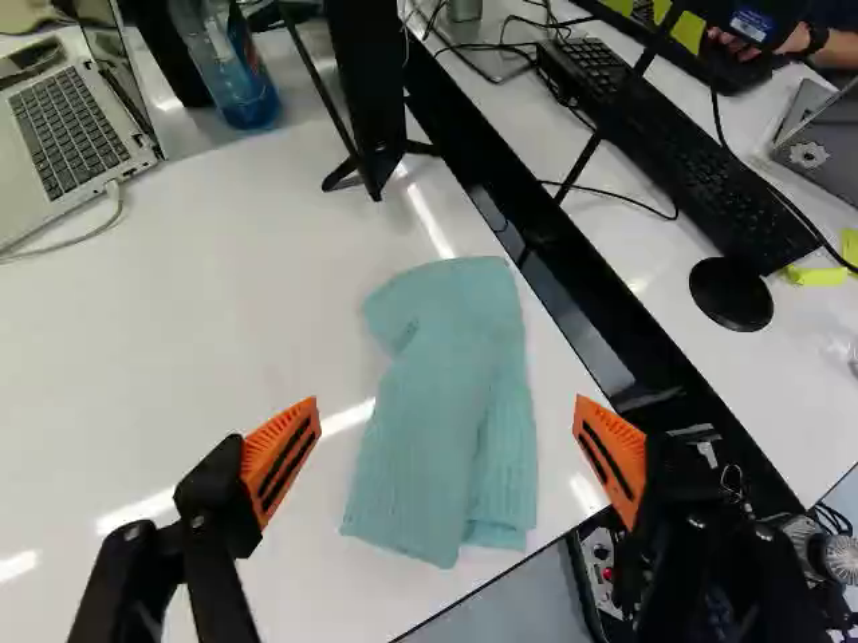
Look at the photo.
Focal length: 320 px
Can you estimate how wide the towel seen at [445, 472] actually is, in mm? ~133 mm
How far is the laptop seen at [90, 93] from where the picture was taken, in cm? ~42.5 cm
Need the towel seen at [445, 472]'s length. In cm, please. ~24.9 cm
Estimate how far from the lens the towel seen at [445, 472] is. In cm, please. ~23.9 cm
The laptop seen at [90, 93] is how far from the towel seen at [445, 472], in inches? ~27.3 in
